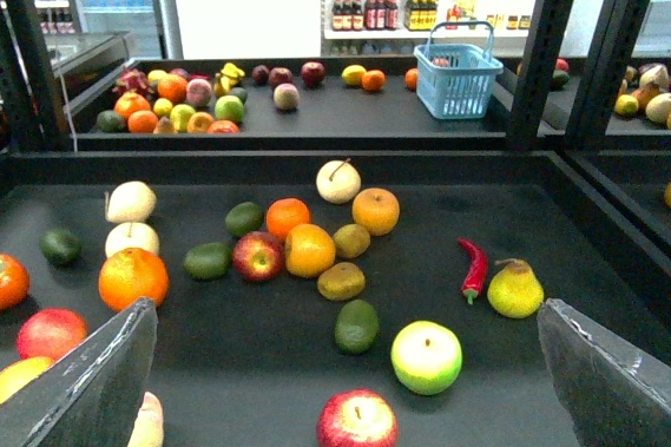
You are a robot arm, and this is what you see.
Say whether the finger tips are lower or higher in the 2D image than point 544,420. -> higher
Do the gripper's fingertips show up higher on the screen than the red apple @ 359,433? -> yes
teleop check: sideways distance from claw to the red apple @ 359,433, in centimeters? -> right by 4.3 cm
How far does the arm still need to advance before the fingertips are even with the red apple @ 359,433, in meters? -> about 0.209 m
